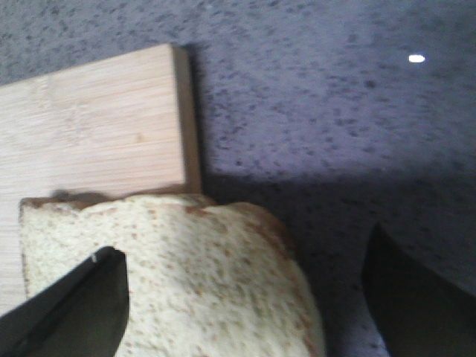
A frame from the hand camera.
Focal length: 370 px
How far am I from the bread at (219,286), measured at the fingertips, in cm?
3.5 centimetres from the fingertips.

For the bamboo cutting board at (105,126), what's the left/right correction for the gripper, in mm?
71 millimetres left, more or less.

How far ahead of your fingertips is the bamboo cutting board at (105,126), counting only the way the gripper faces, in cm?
I'd say 8.8 centimetres.

